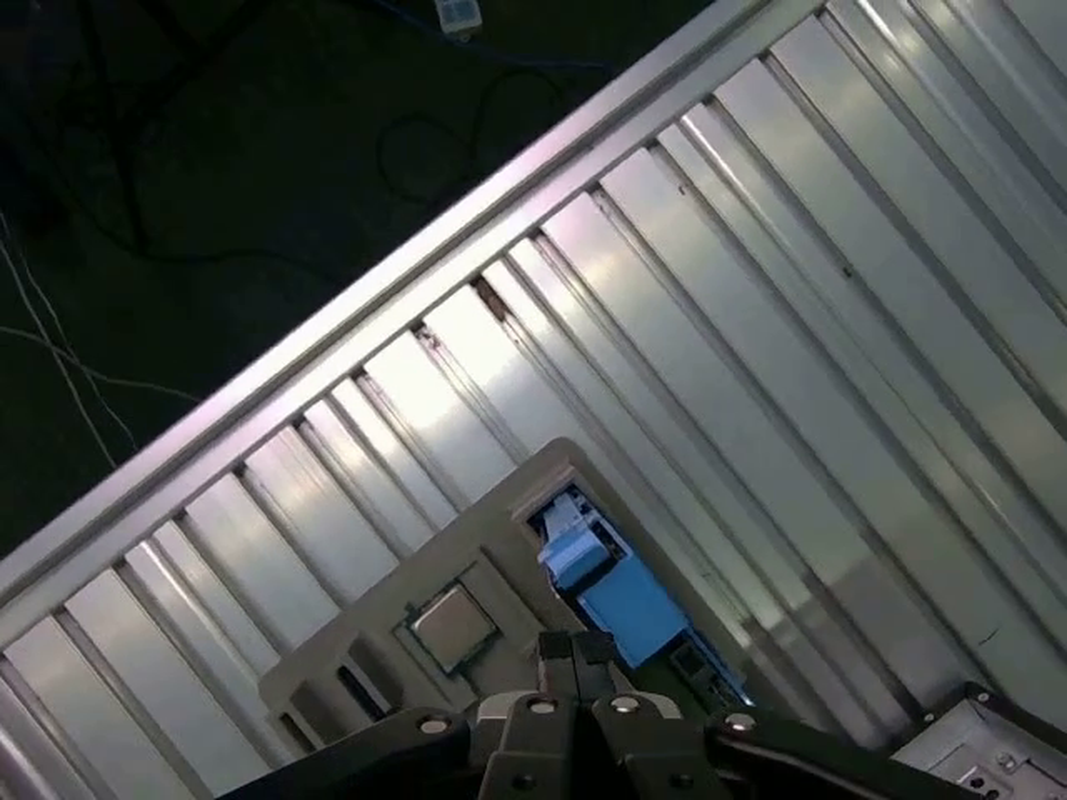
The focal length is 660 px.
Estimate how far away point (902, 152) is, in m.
0.360
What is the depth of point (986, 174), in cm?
36.0
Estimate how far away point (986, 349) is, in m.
0.357
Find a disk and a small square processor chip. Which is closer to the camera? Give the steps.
Disk: at (616, 597), depth ~ 19.0 cm
Small square processor chip: at (452, 625), depth ~ 32.9 cm
Depths: 19.0 < 32.9
Closer to the camera: disk
